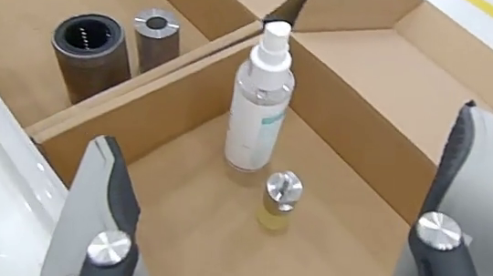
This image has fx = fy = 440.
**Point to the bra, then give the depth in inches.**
I can't spot any bra.

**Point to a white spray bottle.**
(x=261, y=102)

